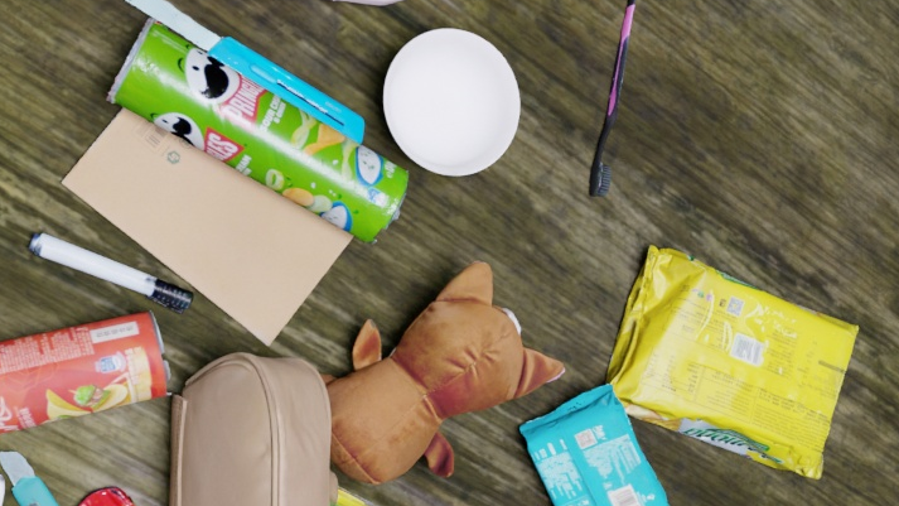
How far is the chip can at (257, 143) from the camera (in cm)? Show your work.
Edges: (126, 58), (400, 210)
Real span across the line of sight ≈ 24.6 cm
Span in the image = √((400 - 126)² + (210 - 58)²) = 313 px
Focal length ≈ 1160 px
Depth = focal length · real span / span in the image = 1160 · 24.6 / 313 = 91.2 cm
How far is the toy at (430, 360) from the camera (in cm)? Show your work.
Edges: (331, 460), (516, 319)
Real span across the line of sight ≈ 19.2 cm
Span in the image = √((516 - 331)² + (460 - 319)²) = 233 px
Depth = focal length · real span / span in the image = 1160 · 19.2 / 233 = 95.6 cm
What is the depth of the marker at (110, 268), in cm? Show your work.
Edges: (29, 239), (190, 304)
Real span across the line of sight ≈ 13.7 cm
Span in the image = √((190 - 29)² + (304 - 239)²) = 174 px
Depth = focal length · real span / span in the image = 1160 · 13.7 / 174 = 91.3 cm
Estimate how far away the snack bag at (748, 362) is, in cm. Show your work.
Edges: (620, 321), (837, 400)
Real span across the line of sight ≈ 21.5 cm
Span in the image = √((837 - 620)² + (400 - 321)²) = 231 px
Depth = focal length · real span / span in the image = 1160 · 21.5 / 231 = 108.0 cm
